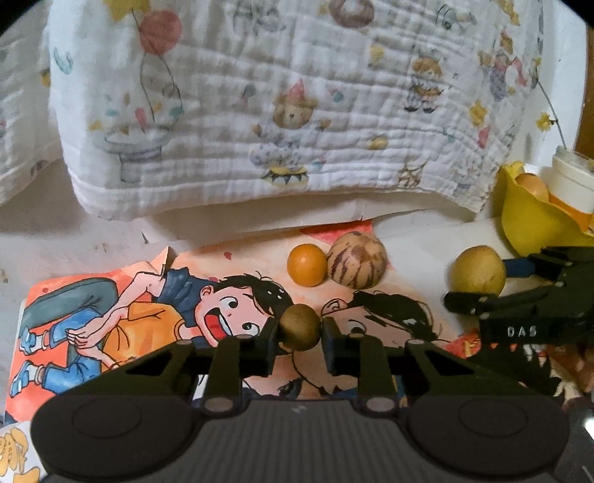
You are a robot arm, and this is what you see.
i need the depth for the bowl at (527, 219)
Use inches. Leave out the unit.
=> 9.6
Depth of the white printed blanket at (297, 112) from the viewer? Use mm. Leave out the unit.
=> 167
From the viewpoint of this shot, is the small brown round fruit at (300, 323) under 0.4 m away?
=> Yes.
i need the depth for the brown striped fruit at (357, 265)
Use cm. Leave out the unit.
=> 21.4
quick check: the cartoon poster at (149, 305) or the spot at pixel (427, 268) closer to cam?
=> cartoon poster at (149, 305)
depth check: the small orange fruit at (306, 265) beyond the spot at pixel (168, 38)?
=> Yes.
